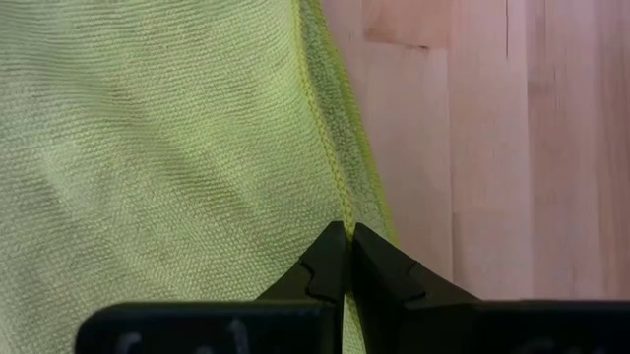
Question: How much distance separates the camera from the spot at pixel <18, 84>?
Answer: Estimated at 11.3 cm.

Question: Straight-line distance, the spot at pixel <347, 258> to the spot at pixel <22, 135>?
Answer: Straight line: 12.2 cm.

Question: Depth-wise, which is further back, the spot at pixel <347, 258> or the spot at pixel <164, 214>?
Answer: That's the spot at pixel <164, 214>.

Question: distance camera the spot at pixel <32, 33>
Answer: 11.6 cm or so.

